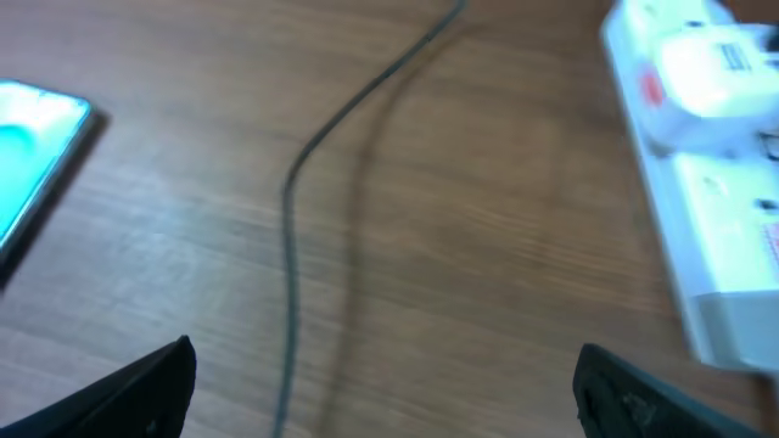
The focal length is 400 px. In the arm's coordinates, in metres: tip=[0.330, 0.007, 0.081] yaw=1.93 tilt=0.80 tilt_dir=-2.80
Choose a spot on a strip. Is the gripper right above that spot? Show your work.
Strip: pixel (712, 245)
Spot straight below the gripper: (383, 365)
Error right in the picture ≈ 0.148 m
Error up in the picture ≈ 0.051 m
Picture right, in the arm's axes = (cos(yaw), sin(yaw)) = (cos(1.93), sin(1.93)) = (-0.352, 0.936)
Picture up, in the arm's axes = (-sin(yaw), cos(yaw)) = (-0.936, -0.352)
Move = error right · picture right + error up · picture up = 0.148 · (-0.352, 0.936) + 0.051 · (-0.936, -0.352) = (-0.100, 0.121) m
Target = tip + move = (0.330, 0.007) + (-0.100, 0.121) = (0.230, 0.128) m
Length of the move = √((-0.100)² + 0.121²) = 0.157 m
Lined up (within 0.02 m)? 0.157 ≥ 0.02, so no
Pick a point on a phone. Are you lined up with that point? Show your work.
Phone: pixel (31, 151)
Spot straight below the gripper: (383, 365)
Error right in the picture ≈ -0.192 m
Error up in the picture ≈ 0.107 m
Picture right, in the arm's axes = (cos(yaw), sin(yaw)) = (cos(1.93), sin(1.93)) = (-0.352, 0.936)
Picture up, in the arm's axes = (-sin(yaw), cos(yaw)) = (-0.936, -0.352)
Move = error right · picture right + error up · picture up = -0.192 · (-0.352, 0.936) + 0.107 · (-0.936, -0.352) = (-0.033, -0.217) m
Target = tip + move = (0.330, 0.007) + (-0.033, -0.217) = (0.297, -0.210) m
Length of the move = √((-0.033)² + (-0.217)²) = 0.219 m
Lined up (within 0.02 m)? 0.219 ≥ 0.02, so no
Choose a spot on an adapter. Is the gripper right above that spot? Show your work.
Adapter: pixel (712, 66)
Spot straight below the gripper: (383, 365)
Error right in the picture ≈ 0.143 m
Error up in the picture ≈ 0.122 m
Picture right, in the arm's axes = (cos(yaw), sin(yaw)) = (cos(1.93), sin(1.93)) = (-0.352, 0.936)
Picture up, in the arm's axes = (-sin(yaw), cos(yaw)) = (-0.936, -0.352)
Move = error right · picture right + error up · picture up = 0.143 · (-0.352, 0.936) + 0.122 · (-0.936, -0.352) = (-0.165, 0.091) m
Target = tip + move = (0.330, 0.007) + (-0.165, 0.091) = (0.165, 0.098) m
Length of the move = √((-0.165)² + 0.091²) = 0.188 m
Lined up (within 0.02 m)? 0.188 ≥ 0.02, so no
